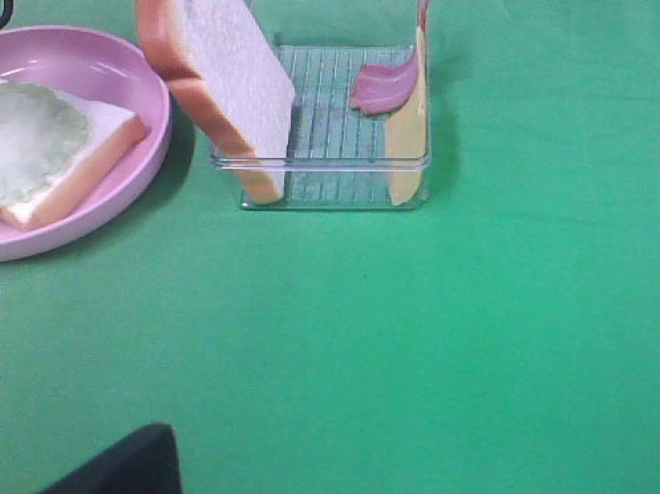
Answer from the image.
The remaining forward travel before the fingers are even with the crust @ (x=161, y=40) is ten inches.
To aim the arm at the white bread slice @ (x=207, y=47), jog it four inches to the left and three inches up.
The distance from the camera to the white bread slice @ (x=207, y=47) is fourteen inches.
In tool coordinates, the vertical delta from the gripper's pointing axis to the crust @ (x=161, y=40) is three inches up.
